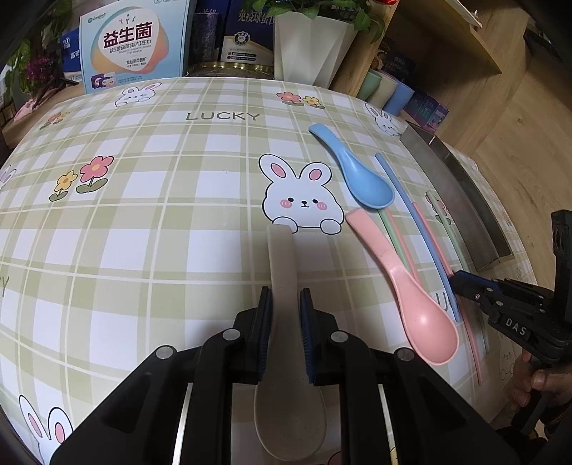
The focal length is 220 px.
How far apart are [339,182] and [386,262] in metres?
0.096

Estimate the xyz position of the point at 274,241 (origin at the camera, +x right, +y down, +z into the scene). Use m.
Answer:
(-0.006, 0.002, 0.145)

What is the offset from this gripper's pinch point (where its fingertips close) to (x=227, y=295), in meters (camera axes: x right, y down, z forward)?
(-0.034, 0.000, -0.005)

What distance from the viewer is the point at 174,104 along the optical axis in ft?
0.765

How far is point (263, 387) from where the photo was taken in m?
0.091

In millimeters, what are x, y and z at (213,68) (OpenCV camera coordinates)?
(-181, -434, 418)

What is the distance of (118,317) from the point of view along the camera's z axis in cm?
9.8

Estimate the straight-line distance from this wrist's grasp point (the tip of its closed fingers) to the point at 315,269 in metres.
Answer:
0.032

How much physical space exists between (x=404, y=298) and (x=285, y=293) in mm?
92

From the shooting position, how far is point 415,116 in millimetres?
570

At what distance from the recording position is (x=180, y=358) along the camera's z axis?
0.065 meters

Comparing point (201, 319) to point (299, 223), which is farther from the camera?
point (299, 223)

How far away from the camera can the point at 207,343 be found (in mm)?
70

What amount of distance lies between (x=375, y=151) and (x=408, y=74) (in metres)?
0.618

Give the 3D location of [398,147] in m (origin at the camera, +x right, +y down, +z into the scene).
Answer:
(0.193, -0.152, 0.313)

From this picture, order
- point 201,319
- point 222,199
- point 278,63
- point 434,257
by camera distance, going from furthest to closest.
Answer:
point 278,63 > point 434,257 > point 222,199 > point 201,319

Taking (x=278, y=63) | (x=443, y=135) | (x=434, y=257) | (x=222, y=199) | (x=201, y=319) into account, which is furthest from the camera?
(x=443, y=135)

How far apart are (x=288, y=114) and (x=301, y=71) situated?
0.171 metres

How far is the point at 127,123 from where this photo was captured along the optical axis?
0.637 ft

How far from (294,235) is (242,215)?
4.2 centimetres

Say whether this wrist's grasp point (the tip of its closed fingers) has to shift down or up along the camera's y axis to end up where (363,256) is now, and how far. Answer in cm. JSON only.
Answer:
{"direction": "up", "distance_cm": 2.0}

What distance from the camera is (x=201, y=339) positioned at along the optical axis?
0.353ft

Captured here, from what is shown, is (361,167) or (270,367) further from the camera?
(361,167)

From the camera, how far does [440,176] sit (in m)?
0.259

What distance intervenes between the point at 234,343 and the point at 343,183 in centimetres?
18.4

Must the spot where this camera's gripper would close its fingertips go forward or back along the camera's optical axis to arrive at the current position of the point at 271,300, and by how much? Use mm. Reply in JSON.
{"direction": "back", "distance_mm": 20}
